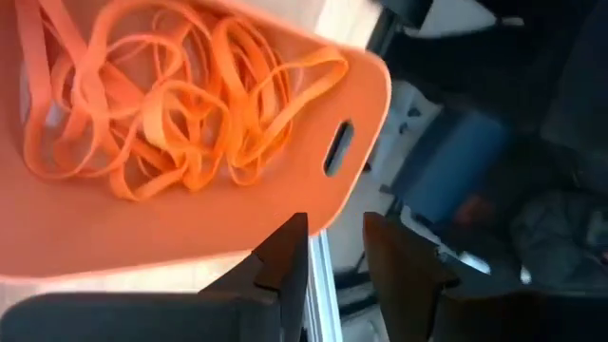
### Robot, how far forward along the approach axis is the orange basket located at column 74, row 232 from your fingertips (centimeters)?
0.6cm

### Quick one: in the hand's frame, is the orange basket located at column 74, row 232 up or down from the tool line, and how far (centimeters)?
0.6cm down

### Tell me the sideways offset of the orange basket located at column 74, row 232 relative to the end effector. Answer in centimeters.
10.0cm left

